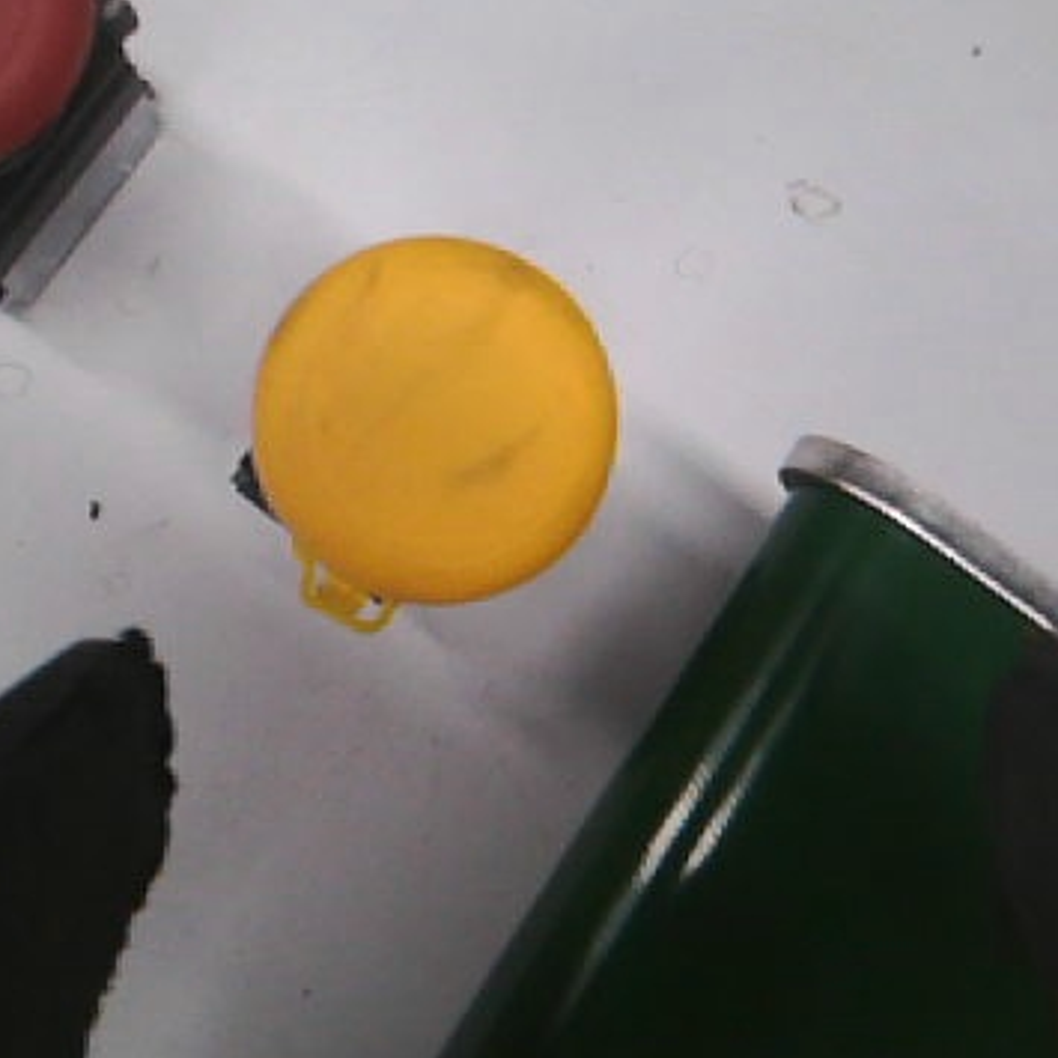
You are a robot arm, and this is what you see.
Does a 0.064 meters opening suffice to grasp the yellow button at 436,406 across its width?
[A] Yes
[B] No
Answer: [A]
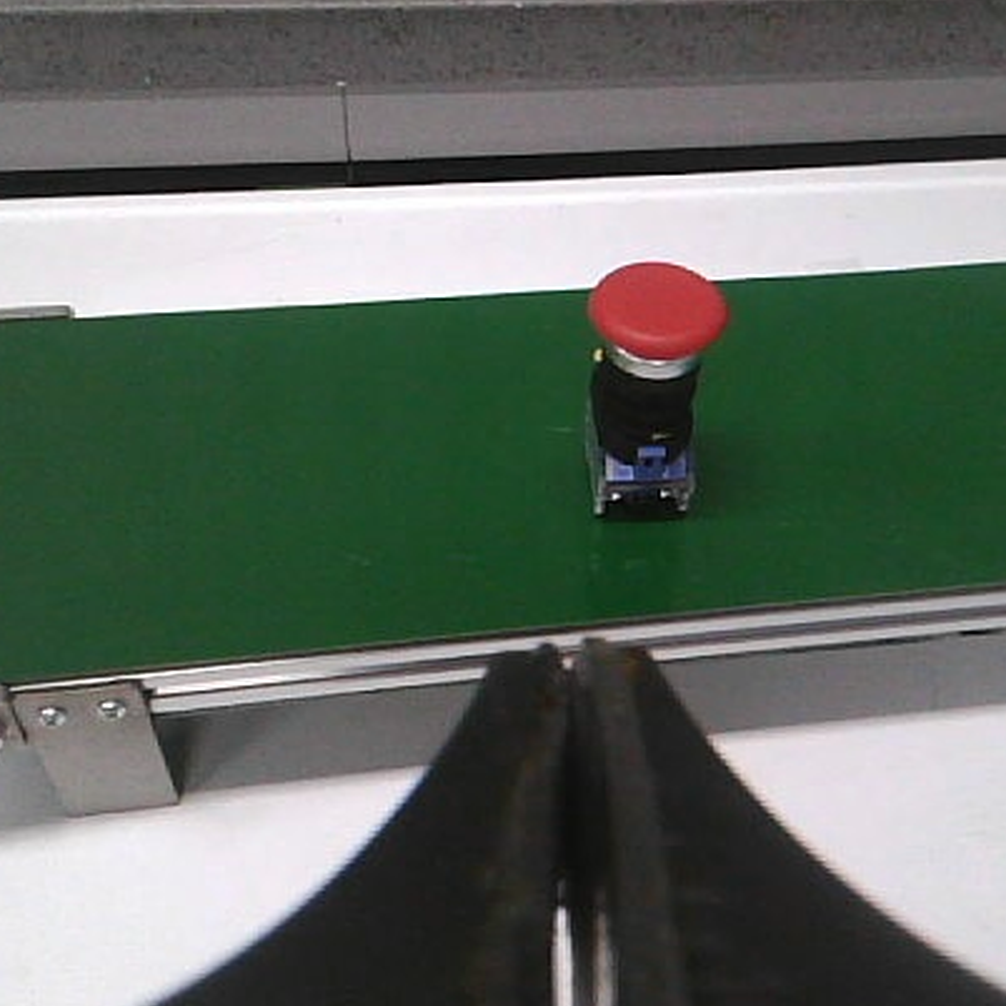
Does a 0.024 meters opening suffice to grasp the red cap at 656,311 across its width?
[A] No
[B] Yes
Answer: [A]
